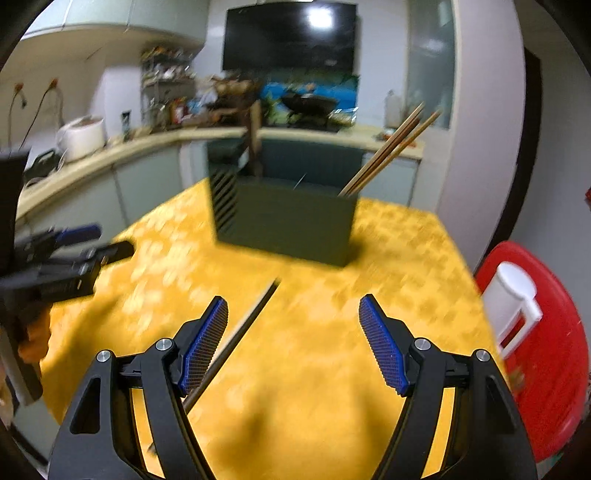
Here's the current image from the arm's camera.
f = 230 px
**Question:** At what distance from the camera does pixel (407, 69) appear?
(A) 98.5 centimeters
(B) 62.7 centimeters
(C) 154.8 centimeters
**Answer:** (A)

**Question:** what is distance of pixel (172, 145) to the camera
(A) 25.0 centimeters
(B) 98.3 centimeters
(C) 49.6 centimeters
(D) 12.6 centimeters
**Answer:** (B)

**Question:** How much distance separates the camera from pixel (218, 183)?
(A) 61.3 centimeters
(B) 6.7 centimeters
(C) 29.4 centimeters
(D) 14.1 centimeters
**Answer:** (C)

**Question:** Please report how much more distance separates the camera from pixel (256, 52) than from pixel (162, 235).
(A) 40.7 centimeters
(B) 66.2 centimeters
(C) 25.1 centimeters
(D) 15.4 centimeters
**Answer:** (B)

**Question:** Determine whether pixel (187, 161) or pixel (209, 95) is closer to the camera.
(A) pixel (209, 95)
(B) pixel (187, 161)
**Answer:** (B)

**Question:** If you measured straight from pixel (407, 69) to pixel (187, 161) with a ruler, what would you get?
(A) 100.6 centimeters
(B) 145.0 centimeters
(C) 69.8 centimeters
**Answer:** (B)

**Question:** Distance of pixel (162, 235) relative to pixel (218, 183)?
(A) 31.5 centimeters
(B) 58.2 centimeters
(C) 17.1 centimeters
(D) 9.2 centimeters
**Answer:** (C)

